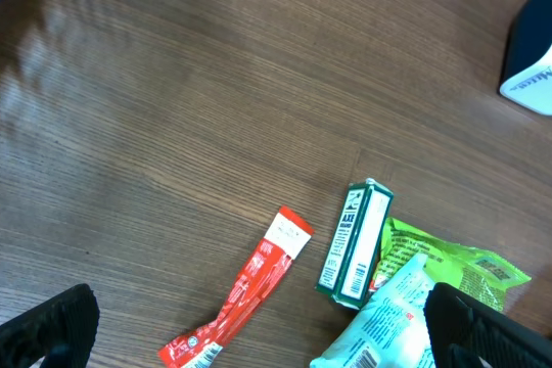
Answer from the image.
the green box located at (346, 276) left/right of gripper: Right
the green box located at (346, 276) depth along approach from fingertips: 12.2cm
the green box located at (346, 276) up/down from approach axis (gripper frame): 9.9cm down
